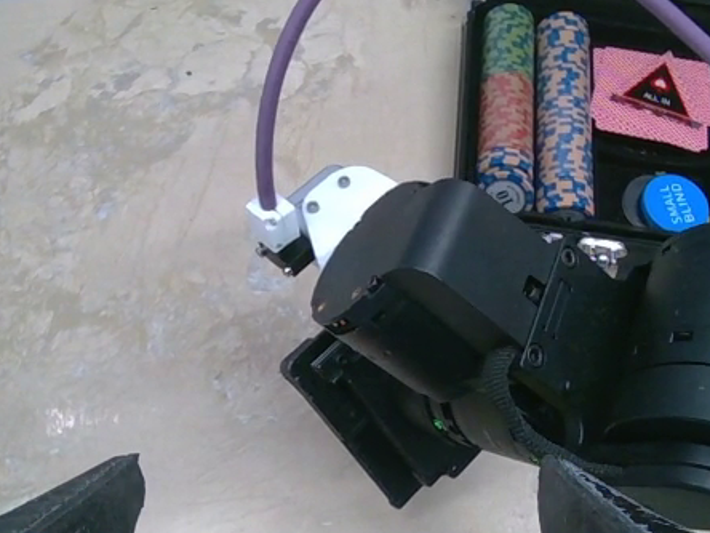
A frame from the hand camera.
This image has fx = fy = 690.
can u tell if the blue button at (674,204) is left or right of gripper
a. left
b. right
b. right
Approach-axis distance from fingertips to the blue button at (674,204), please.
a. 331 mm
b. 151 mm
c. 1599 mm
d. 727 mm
a. 331 mm
